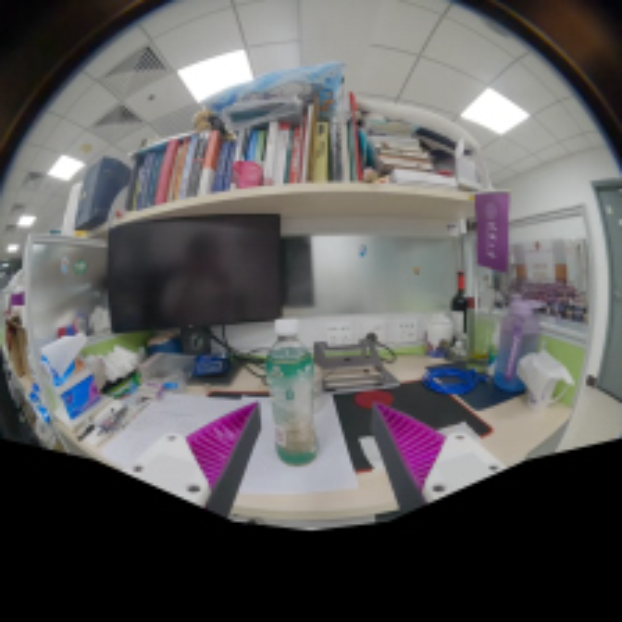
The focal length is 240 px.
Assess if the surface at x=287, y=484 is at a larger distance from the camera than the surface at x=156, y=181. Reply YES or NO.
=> NO
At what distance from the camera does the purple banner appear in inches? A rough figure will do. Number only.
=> 18
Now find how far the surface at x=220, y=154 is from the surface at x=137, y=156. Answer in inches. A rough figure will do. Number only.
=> 13
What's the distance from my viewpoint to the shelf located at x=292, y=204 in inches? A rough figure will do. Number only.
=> 23
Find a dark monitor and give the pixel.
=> x=192, y=273
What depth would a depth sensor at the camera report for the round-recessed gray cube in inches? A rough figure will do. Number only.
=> Can't see any round-recessed gray cube
